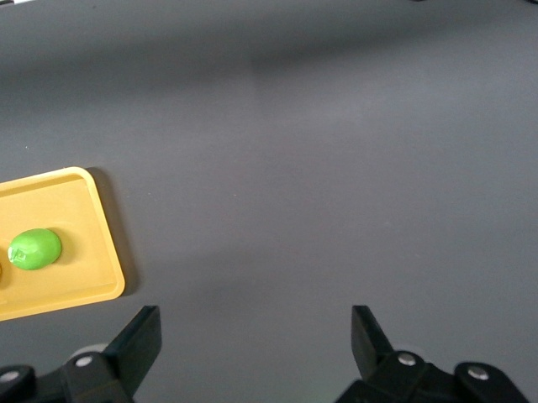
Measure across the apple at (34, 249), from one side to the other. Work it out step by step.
Physical size ≈ 7.4 cm
Edge pixels: (29, 230), (39, 268)
Apparent size = √((39 - 29)² + (268 - 230)²) = 39 px
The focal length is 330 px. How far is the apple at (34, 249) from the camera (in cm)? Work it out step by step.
Depth = focal length · physical size / apparent size = 330 · 7.4 / 39 = 62.6 cm
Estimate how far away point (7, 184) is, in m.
0.606
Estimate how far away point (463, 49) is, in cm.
55.9
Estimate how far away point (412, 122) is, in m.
0.584
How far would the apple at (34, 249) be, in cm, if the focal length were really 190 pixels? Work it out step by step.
Depth = focal length · physical size / apparent size = 190 · 7.4 / 39 = 36.1 cm
